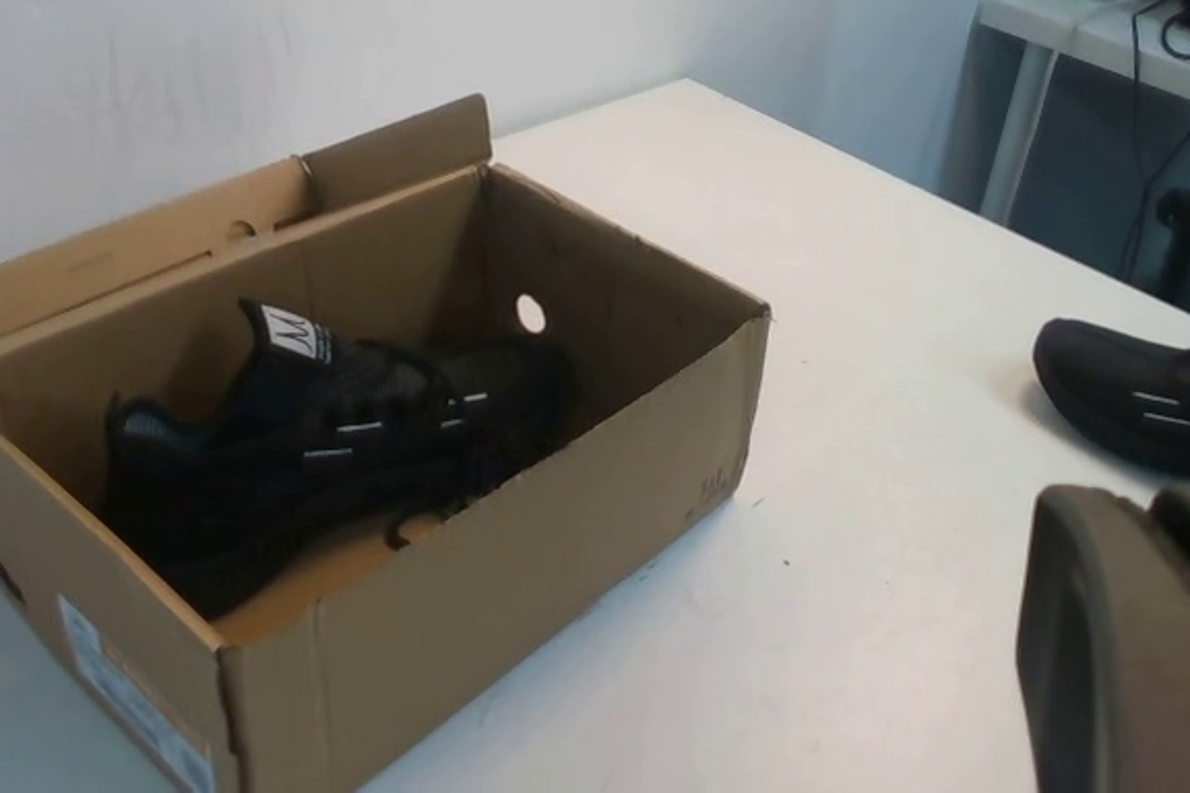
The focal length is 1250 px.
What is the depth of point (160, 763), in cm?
51.0
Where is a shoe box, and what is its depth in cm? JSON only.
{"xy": [393, 236], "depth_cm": 68.1}
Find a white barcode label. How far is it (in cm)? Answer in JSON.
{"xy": [104, 668], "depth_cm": 51.1}
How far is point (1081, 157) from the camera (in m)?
1.59
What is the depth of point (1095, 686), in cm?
8.0
